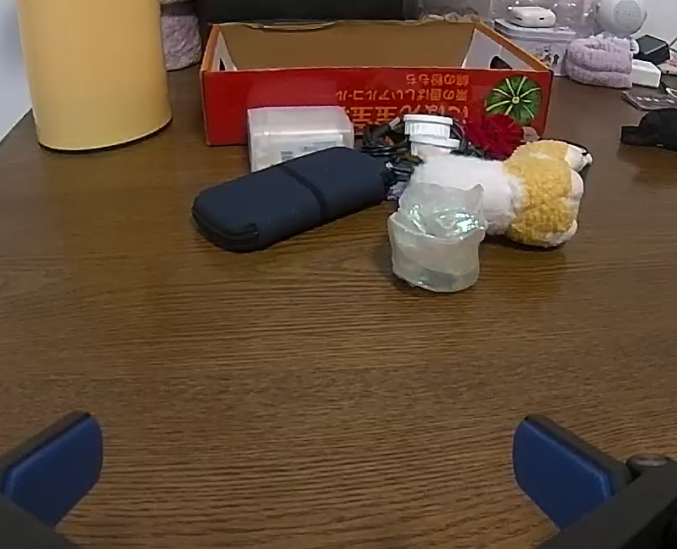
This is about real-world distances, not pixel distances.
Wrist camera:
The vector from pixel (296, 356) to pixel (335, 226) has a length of 13.5 cm.
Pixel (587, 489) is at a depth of 10.5 cm.
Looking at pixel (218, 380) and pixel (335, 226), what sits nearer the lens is pixel (218, 380).
